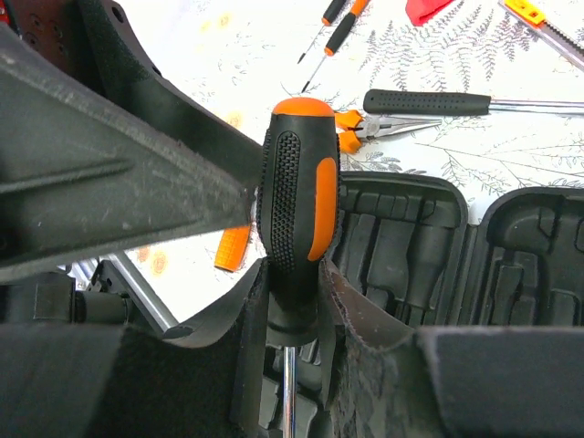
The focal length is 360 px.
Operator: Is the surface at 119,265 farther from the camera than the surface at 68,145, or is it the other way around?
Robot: surface at 119,265
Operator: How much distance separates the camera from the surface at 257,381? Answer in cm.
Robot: 10.4
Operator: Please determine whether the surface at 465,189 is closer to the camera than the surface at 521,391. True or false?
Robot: false
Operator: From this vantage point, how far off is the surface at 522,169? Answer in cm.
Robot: 25.6
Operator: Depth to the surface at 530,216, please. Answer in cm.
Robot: 23.9
